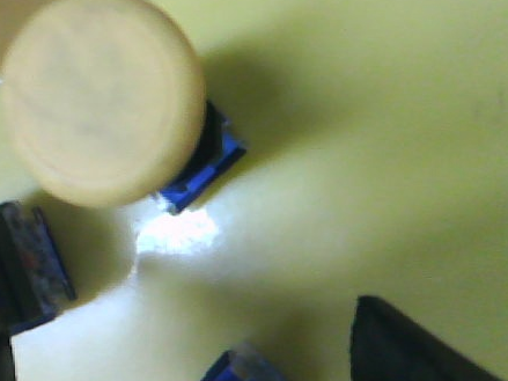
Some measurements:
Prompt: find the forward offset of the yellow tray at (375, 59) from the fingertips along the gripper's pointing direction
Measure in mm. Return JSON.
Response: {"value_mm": 71}

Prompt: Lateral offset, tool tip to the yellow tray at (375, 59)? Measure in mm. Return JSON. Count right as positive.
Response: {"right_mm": 54}

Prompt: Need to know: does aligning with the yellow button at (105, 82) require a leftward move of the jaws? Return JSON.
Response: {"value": true}

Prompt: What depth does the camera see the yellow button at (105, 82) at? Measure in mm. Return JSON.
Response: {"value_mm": 102}

